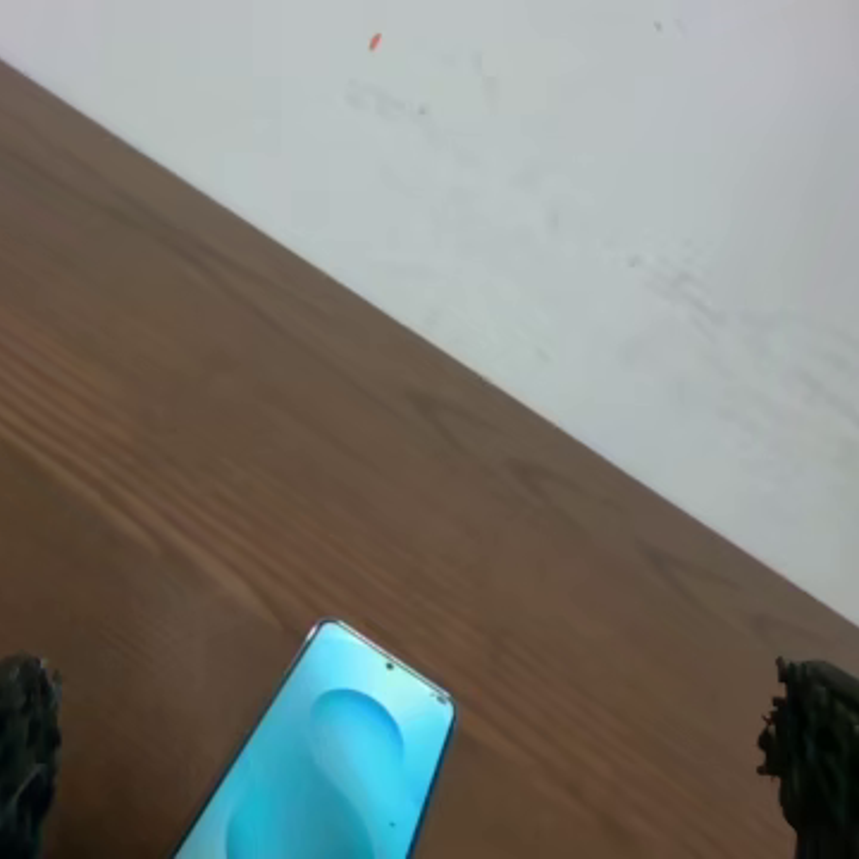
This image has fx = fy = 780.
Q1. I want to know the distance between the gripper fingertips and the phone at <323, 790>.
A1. 19.6 centimeters

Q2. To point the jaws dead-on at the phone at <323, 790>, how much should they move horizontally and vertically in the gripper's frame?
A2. left 3.0 centimeters and down 15.7 centimeters

